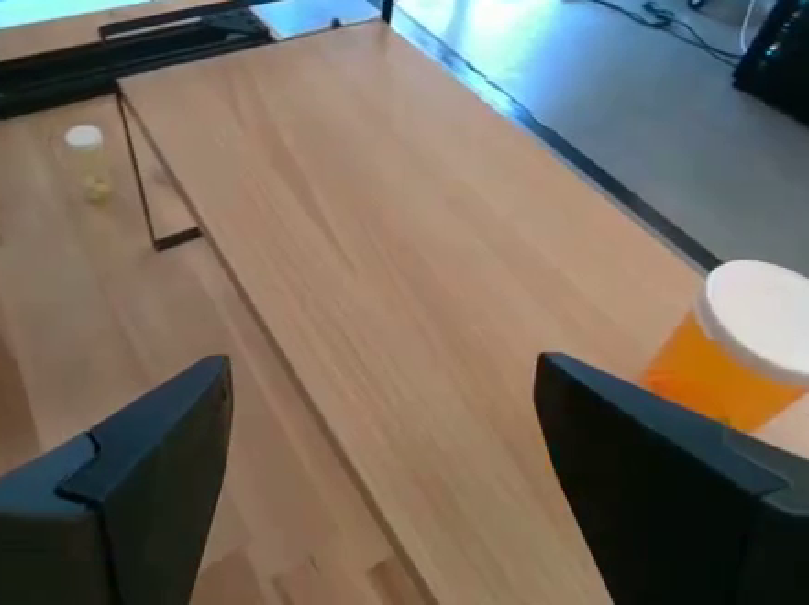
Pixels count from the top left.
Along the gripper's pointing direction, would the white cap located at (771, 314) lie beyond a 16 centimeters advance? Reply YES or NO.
NO
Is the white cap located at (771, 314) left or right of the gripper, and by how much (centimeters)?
right: 12.4 centimeters
